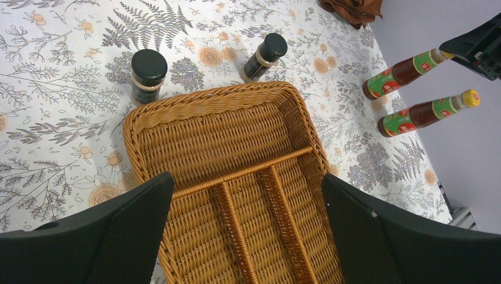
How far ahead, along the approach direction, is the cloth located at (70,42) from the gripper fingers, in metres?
Roughly 0.267 m.
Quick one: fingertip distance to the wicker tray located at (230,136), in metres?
Roughly 0.287 m.
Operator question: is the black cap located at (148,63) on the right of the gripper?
No.
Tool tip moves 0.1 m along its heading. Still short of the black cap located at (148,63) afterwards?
Yes.
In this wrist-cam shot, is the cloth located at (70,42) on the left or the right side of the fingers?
Left.
